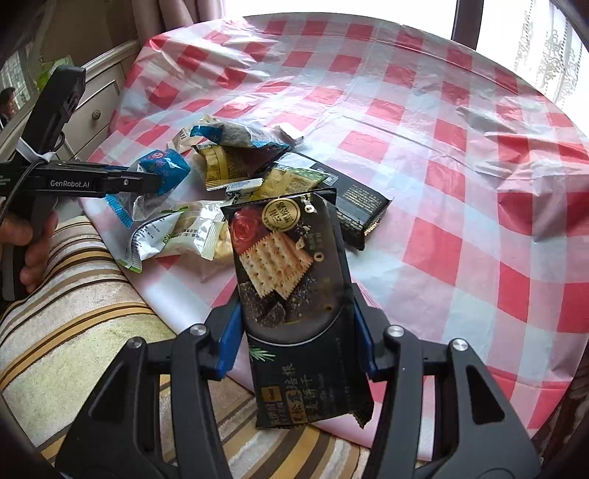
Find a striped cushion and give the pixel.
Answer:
(73, 295)

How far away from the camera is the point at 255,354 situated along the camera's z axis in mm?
90

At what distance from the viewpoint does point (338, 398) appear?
8.1 centimetres

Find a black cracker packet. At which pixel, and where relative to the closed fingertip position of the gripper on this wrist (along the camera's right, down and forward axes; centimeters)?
(290, 280), offset (-0.5, -1.4, -2.9)

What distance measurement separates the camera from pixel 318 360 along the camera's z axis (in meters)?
0.088

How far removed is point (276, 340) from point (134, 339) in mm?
61

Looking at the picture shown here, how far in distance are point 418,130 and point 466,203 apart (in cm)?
13.8

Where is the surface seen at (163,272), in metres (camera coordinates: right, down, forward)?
(-0.118, 0.038, 0.172)

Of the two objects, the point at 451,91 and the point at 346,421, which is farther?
the point at 451,91

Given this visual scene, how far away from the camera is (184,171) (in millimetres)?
186

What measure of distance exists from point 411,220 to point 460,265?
0.065 metres

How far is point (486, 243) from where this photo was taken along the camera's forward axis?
178 millimetres

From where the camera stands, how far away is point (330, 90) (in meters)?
0.350

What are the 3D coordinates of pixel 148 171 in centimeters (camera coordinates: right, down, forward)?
(-14.0, -5.4, 17.3)

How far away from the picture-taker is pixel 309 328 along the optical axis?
0.093 metres

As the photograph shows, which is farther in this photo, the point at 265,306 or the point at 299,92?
the point at 299,92

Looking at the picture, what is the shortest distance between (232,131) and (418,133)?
0.255 m

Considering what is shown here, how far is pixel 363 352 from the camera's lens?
7.6 centimetres

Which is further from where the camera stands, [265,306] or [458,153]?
[458,153]
